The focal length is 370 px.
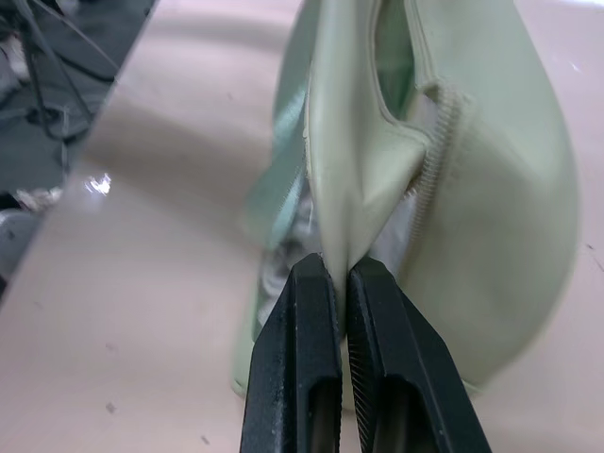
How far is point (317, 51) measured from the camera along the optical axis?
0.305ft

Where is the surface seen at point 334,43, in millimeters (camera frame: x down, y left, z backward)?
(-46, -9, -94)

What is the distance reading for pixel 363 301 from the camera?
73mm

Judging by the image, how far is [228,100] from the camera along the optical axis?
34.7cm

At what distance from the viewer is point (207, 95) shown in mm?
350

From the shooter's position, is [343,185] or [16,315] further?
[16,315]

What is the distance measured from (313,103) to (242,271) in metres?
0.16

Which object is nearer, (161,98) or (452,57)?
(452,57)

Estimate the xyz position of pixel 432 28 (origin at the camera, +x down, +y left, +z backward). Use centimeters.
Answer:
(-5.6, -3.8, -10.4)

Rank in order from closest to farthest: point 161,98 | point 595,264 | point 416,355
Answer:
point 416,355
point 595,264
point 161,98

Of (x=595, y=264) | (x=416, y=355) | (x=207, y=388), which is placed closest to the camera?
(x=416, y=355)

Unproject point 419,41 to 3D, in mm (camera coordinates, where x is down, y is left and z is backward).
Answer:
(-49, -32, -98)

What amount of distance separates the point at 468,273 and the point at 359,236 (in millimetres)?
40

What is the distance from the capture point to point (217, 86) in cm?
36.0

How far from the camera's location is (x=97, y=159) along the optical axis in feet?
0.93

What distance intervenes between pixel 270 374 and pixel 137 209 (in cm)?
22.5

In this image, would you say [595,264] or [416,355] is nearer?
[416,355]

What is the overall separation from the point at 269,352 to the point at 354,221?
0.04 metres

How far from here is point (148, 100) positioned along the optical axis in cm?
33.7

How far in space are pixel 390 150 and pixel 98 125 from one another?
0.973 ft

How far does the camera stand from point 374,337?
2.60 inches

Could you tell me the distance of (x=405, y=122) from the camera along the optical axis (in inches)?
3.75

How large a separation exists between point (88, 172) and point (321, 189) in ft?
0.84
